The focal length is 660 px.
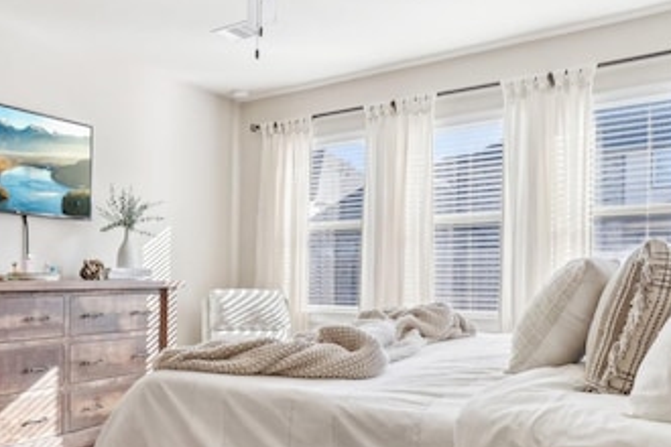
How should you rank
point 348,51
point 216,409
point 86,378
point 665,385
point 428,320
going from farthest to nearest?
point 348,51 → point 86,378 → point 428,320 → point 216,409 → point 665,385

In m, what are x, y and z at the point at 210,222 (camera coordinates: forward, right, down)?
(5.33, -1.04, 0.00)

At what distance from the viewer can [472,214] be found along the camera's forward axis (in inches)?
183

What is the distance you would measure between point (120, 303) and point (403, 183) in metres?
2.18

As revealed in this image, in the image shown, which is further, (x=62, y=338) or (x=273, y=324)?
(x=273, y=324)

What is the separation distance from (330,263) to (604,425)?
13.2 feet

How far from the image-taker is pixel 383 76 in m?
5.03

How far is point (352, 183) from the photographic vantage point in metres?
5.19

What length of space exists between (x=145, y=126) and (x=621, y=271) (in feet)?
12.2

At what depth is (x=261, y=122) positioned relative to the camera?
5.55 meters

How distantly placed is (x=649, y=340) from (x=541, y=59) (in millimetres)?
3171

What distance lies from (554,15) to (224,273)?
9.95 ft

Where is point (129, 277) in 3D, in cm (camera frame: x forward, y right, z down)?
(400, -131, 34)

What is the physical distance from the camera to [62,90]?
4.12 m

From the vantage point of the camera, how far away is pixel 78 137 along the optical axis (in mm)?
4108

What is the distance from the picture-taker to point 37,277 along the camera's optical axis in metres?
3.36

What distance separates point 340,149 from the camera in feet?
17.3

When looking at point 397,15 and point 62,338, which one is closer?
point 62,338

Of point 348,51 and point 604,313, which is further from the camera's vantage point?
point 348,51

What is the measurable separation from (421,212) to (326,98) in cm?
124

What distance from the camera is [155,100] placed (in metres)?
4.84

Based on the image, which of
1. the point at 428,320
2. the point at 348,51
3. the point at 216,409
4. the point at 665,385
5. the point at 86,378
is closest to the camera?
the point at 665,385

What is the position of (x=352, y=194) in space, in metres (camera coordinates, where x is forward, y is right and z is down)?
(5.18, 0.11, -0.22)
